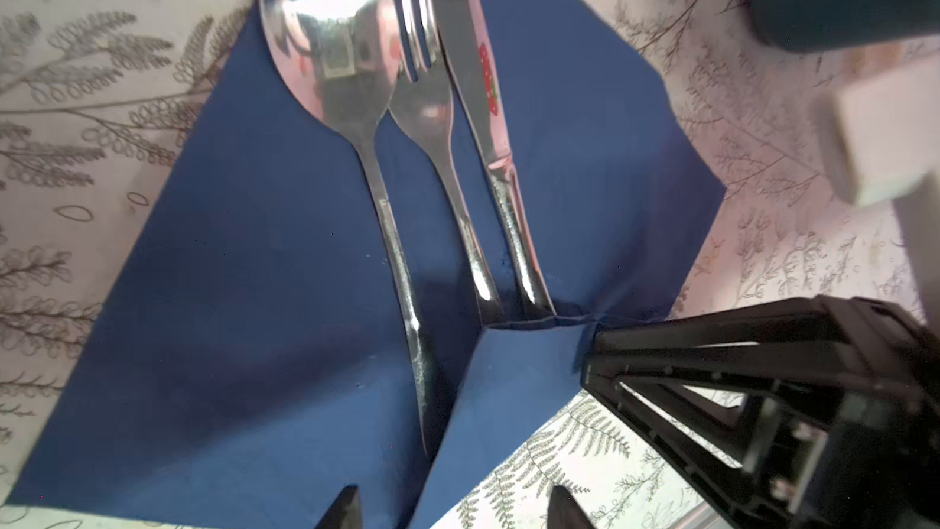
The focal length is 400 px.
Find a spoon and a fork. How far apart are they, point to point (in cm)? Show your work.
Spoon: pixel (329, 17), depth ≈ 10.1 cm
Fork: pixel (423, 93), depth ≈ 12.4 cm
Gap across the image ≈ 2.4 cm
Depth gap = 12.4 − 10.1 = 2.3 cm
Straight-line distance = √(gap across the image² + depth gap²) = √(2.4² + 2.3²) = 3.3 cm
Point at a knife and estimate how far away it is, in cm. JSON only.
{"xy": [459, 15], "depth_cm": 12.4}
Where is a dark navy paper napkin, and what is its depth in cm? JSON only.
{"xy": [238, 399], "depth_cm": 11.8}
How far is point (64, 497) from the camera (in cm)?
10.3
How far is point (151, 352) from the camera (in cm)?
10.6
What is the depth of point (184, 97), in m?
0.101
